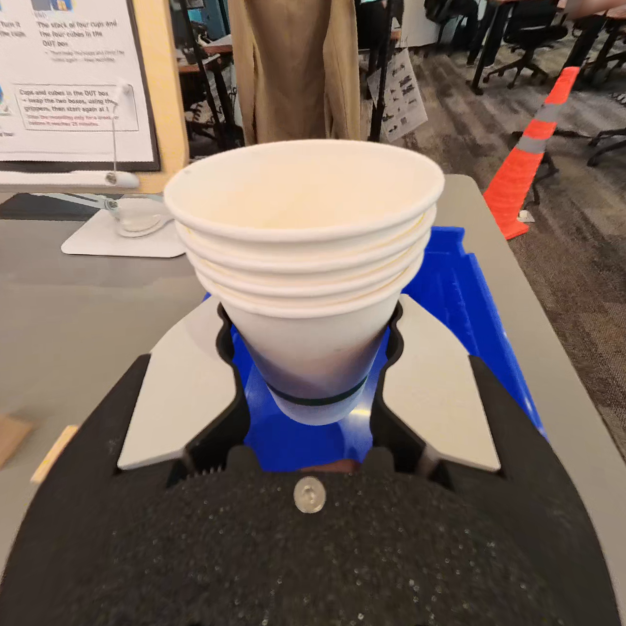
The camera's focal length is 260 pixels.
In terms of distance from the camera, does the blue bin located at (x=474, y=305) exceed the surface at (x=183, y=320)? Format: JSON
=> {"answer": true}
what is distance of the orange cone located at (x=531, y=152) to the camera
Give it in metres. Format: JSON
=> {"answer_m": 1.206}
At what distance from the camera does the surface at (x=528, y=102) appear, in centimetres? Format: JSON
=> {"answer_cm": 282.7}
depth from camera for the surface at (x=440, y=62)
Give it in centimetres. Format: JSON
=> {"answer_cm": 418.1}
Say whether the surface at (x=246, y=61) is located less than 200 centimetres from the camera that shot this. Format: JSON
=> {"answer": true}
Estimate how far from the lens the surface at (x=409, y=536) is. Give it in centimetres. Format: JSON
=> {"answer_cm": 4.4}
